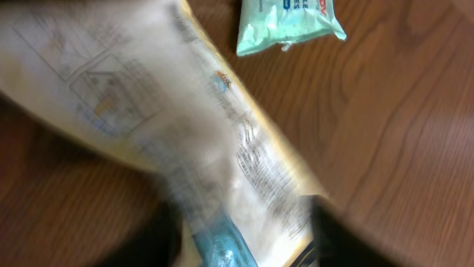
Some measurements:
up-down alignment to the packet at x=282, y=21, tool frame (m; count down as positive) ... -0.072
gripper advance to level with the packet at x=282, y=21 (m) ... 0.121
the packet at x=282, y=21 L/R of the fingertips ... right
